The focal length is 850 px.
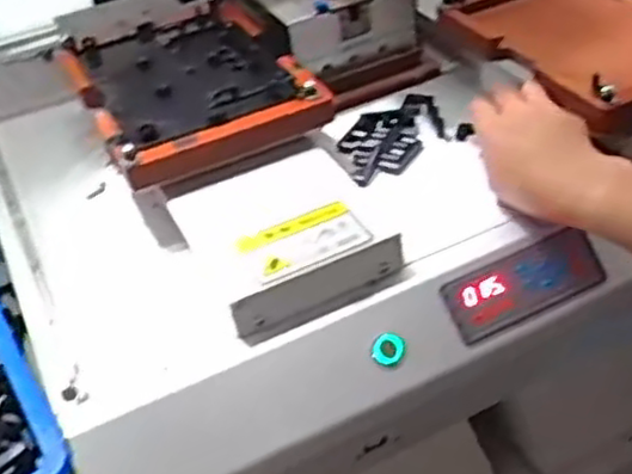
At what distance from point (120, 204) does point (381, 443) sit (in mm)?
268

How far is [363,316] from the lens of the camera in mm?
524

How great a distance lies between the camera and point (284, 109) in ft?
1.988

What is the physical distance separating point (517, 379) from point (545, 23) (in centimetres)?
28.2

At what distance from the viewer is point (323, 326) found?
522 mm

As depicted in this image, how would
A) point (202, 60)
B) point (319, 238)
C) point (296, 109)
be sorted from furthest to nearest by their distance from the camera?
point (202, 60) > point (296, 109) > point (319, 238)

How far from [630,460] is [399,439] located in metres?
0.379

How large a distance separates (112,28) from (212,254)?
1.133 feet

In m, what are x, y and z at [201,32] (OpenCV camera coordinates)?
(-0.097, -0.173, 0.725)

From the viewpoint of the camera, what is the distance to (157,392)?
0.513m

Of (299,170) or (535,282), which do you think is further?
(299,170)

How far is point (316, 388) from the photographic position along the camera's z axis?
51.5cm

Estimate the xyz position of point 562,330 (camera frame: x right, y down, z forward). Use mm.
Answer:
(165, 63, 564)

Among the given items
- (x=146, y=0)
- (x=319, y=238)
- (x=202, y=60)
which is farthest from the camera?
(x=146, y=0)

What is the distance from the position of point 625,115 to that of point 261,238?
263 mm

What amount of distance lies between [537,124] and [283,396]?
0.247 meters

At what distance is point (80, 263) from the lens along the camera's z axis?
60.7 cm

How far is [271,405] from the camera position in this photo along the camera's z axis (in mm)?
507

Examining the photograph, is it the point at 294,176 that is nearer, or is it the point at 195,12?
the point at 294,176

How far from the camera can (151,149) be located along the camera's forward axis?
589mm

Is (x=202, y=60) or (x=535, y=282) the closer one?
(x=535, y=282)

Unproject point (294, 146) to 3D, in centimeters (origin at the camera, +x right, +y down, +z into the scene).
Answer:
(-1.6, -6.7, 62.9)

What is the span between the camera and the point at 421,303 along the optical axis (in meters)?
0.537
